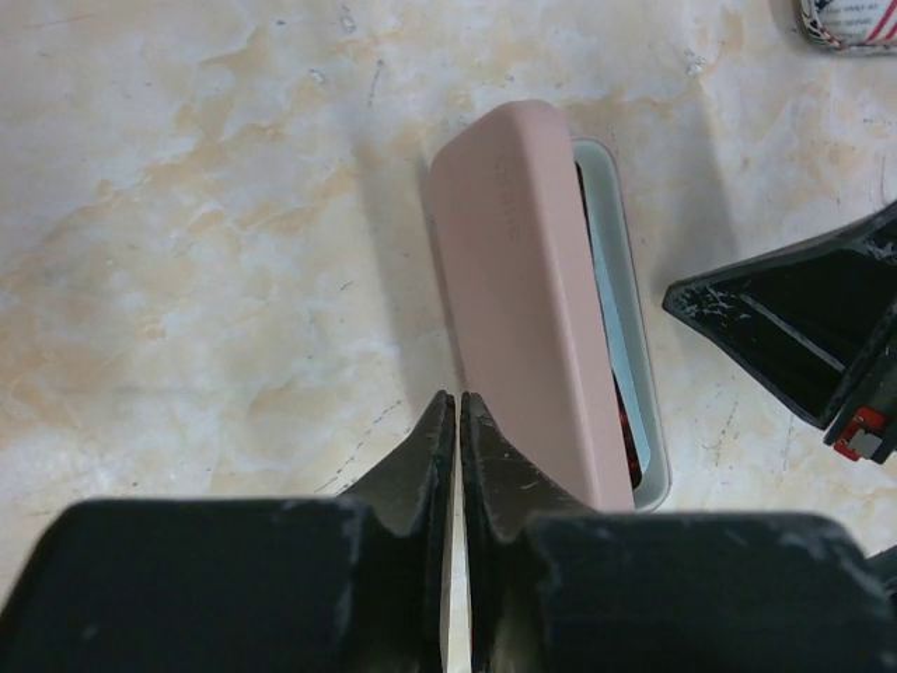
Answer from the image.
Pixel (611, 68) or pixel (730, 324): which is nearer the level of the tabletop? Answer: It's pixel (611, 68).
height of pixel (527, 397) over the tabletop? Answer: Its height is 63 mm.
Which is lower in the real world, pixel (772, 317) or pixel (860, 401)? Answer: Pixel (772, 317) is lower.
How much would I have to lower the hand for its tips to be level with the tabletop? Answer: I'd estimate 77 mm.
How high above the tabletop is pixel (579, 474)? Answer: Its height is 82 mm.
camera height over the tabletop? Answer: The camera is at 220 mm.
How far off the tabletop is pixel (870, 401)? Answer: It's 92 mm up.
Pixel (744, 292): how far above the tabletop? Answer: It's 44 mm up.
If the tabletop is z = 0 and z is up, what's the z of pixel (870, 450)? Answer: Its height is 91 mm.
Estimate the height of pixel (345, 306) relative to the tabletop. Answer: It's 0 mm up.
